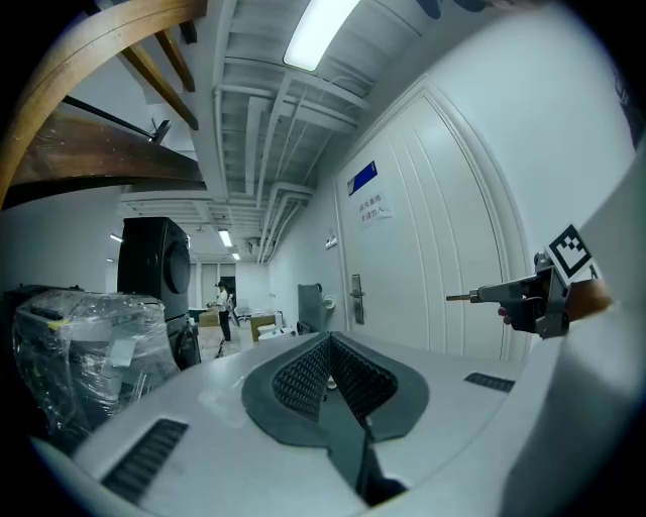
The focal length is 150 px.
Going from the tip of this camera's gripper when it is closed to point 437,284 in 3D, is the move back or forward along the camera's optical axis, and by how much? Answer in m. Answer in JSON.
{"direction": "forward", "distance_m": 0.440}

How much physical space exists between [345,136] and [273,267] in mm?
3740

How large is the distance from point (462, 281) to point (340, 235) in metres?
0.903

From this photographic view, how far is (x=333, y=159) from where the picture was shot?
137.1 centimetres

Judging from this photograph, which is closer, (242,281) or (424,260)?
(424,260)

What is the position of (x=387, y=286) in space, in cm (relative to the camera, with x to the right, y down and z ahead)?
(32.5, 15.6, 79.3)

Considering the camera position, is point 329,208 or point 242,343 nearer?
point 329,208

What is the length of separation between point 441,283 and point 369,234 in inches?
19.48

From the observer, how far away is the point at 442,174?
1.645ft

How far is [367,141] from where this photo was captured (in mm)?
899

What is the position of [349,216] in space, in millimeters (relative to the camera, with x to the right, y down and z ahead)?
(163, -301, 1086)

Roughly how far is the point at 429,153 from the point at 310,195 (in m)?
1.553

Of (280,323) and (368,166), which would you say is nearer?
(368,166)

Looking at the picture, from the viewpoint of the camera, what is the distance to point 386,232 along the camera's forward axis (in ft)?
2.632

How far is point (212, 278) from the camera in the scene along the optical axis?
3871mm

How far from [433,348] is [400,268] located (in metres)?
0.410

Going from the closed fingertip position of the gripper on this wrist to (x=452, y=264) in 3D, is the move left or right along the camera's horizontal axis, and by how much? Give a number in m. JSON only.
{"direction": "right", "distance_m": 0.477}

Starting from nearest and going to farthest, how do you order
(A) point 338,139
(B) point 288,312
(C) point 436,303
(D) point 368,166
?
(C) point 436,303 < (D) point 368,166 < (A) point 338,139 < (B) point 288,312

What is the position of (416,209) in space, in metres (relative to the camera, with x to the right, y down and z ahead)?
(0.413, -0.225, 0.635)

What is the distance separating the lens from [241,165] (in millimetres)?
1553

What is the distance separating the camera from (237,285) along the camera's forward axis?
4.125 meters

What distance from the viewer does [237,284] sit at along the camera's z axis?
4125mm

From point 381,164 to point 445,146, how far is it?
1.303ft

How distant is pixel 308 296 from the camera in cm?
145.3

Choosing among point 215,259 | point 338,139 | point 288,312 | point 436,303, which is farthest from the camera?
point 215,259

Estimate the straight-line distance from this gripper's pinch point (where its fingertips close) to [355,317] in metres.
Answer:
0.990

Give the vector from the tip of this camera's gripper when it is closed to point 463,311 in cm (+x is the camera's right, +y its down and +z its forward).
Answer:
(50.4, 14.9, 33.3)
